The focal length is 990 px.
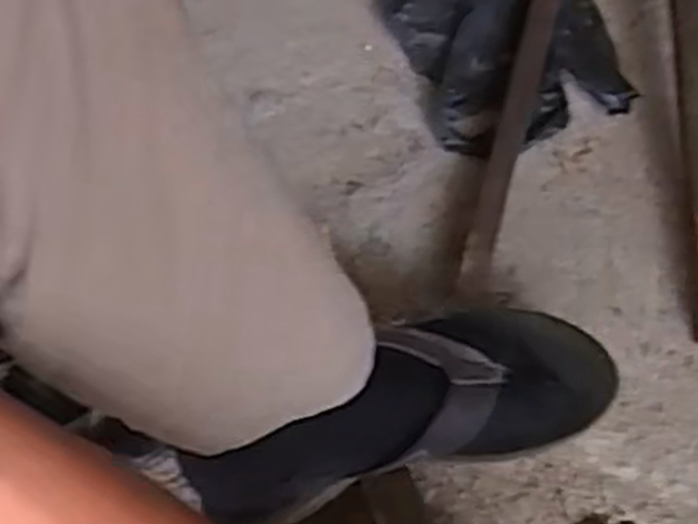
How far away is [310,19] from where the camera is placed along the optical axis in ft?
2.758

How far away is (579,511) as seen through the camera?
655mm

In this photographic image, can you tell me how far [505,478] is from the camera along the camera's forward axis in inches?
26.65

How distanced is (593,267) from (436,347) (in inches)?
6.90

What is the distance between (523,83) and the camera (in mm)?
757

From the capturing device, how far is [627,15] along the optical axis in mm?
839

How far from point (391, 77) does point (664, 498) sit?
38.4 cm

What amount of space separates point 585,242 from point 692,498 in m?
0.195

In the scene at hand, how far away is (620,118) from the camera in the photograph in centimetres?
77.0

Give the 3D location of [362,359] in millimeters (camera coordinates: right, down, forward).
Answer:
(7, 47, 476)

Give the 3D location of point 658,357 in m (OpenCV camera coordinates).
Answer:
(0.215, 0.066, 0.680)

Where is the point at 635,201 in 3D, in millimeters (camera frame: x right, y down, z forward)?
(217, -46, 744)

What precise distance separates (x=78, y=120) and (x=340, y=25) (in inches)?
23.05

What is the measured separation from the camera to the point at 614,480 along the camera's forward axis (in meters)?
0.655

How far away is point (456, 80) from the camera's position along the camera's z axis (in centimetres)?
78.2

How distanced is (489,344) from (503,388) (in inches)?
1.23

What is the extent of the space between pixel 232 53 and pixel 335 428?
1.236 feet

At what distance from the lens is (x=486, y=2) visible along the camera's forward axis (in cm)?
78.9
